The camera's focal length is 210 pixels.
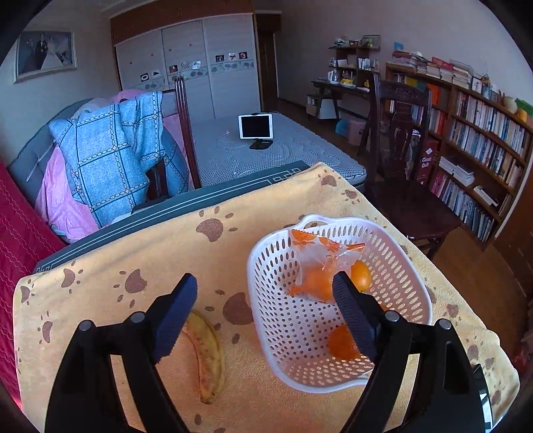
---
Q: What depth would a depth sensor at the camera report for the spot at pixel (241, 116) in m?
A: 1.259
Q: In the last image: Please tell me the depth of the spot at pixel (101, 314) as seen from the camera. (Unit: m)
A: 0.206
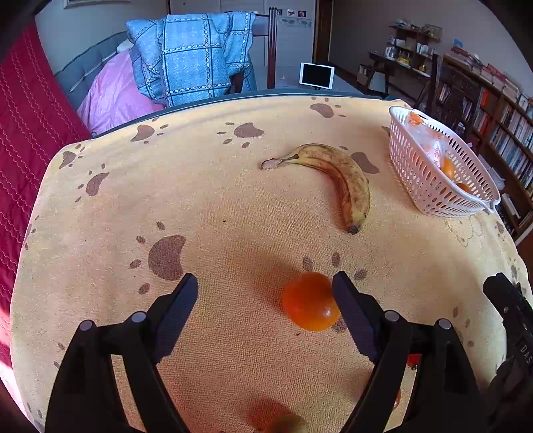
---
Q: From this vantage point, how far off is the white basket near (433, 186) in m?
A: 0.146
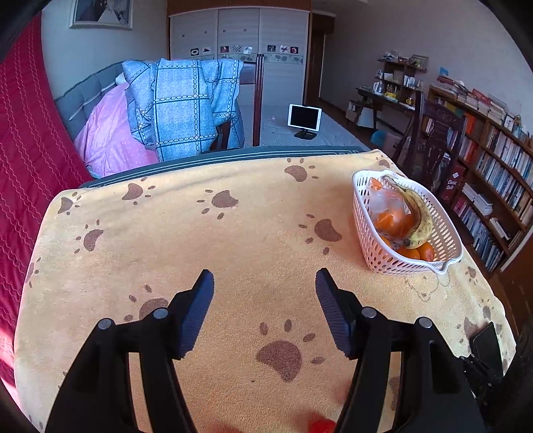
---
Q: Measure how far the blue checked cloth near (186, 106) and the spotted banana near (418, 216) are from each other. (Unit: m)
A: 0.603
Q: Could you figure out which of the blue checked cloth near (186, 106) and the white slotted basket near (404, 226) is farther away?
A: blue checked cloth
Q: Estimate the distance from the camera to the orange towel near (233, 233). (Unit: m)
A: 0.273
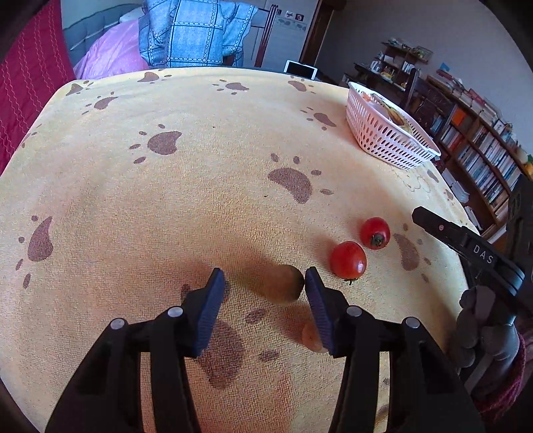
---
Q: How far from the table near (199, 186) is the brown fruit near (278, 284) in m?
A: 0.105
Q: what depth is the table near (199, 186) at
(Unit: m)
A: 0.168
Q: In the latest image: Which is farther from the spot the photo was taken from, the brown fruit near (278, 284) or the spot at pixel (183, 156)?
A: spot at pixel (183, 156)
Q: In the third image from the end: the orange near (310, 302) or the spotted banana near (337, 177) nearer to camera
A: orange
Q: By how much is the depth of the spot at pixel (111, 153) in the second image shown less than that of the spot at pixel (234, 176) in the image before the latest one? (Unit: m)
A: 0.114
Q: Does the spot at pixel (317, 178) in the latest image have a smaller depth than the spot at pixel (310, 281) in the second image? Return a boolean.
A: false
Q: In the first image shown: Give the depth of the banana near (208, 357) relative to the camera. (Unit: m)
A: 0.164
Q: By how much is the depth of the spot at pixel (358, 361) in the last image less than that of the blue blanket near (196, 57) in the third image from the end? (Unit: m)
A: 0.350
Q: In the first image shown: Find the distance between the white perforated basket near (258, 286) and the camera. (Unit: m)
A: 0.185
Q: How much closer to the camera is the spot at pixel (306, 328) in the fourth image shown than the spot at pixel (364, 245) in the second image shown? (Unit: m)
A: 0.057
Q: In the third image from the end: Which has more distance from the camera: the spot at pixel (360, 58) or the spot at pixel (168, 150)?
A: spot at pixel (360, 58)
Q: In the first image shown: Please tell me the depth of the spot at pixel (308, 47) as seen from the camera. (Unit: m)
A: 2.590
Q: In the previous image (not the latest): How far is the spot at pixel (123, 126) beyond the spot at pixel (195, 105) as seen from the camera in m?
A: 0.271
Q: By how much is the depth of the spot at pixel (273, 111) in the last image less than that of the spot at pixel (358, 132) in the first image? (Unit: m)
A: 1.948
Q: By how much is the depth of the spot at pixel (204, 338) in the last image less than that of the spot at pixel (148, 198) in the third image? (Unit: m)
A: 0.237
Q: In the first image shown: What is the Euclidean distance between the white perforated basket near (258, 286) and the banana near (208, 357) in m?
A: 0.090
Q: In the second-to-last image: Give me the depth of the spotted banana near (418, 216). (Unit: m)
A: 0.232
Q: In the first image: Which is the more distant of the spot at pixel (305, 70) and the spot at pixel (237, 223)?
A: spot at pixel (305, 70)
